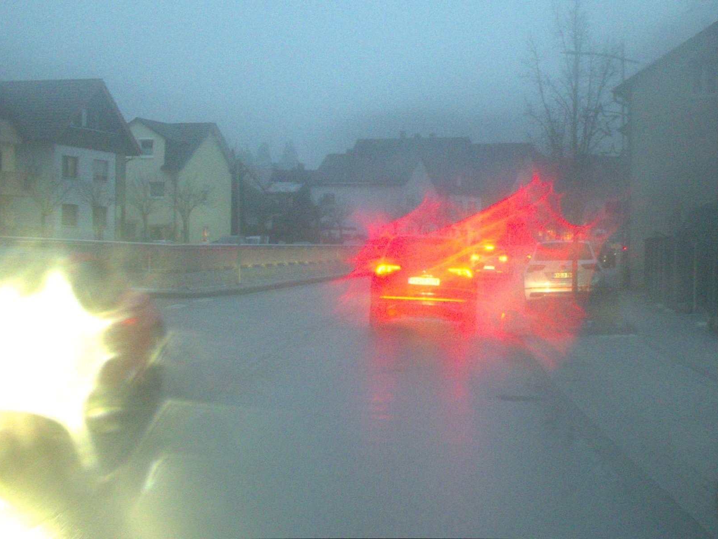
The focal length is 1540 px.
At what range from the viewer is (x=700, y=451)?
35.9 feet

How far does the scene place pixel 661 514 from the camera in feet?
28.6

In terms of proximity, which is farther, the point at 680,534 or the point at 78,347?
the point at 78,347

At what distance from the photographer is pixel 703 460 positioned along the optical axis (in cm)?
1048

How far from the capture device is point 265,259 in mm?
43991

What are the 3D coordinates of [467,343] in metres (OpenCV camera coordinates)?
(1.76, 1.19, 24.82)

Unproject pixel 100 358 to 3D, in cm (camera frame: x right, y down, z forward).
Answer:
(-188, 64, 1118)

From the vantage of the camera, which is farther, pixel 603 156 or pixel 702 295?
pixel 702 295

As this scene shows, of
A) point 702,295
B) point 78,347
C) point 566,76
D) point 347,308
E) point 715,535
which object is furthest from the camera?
point 702,295

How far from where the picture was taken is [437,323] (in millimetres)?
24952

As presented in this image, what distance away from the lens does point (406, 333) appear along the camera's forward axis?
25.0 meters

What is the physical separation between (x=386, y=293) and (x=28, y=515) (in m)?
16.9

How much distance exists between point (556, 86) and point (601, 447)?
16.0 m

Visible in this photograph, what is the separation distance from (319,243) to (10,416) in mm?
43250

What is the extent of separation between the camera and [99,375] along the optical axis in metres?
11.1

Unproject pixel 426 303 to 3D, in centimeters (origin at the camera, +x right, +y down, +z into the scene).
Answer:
(110, 55, 2489)

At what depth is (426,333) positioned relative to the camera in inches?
978

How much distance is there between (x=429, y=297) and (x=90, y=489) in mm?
14955

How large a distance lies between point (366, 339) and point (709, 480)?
50.9 ft

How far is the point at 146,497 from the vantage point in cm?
886

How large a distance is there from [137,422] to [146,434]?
0.85 ft

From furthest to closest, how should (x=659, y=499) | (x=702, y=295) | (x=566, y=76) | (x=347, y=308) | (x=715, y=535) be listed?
(x=702, y=295), (x=566, y=76), (x=347, y=308), (x=659, y=499), (x=715, y=535)

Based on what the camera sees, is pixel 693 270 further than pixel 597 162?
Yes
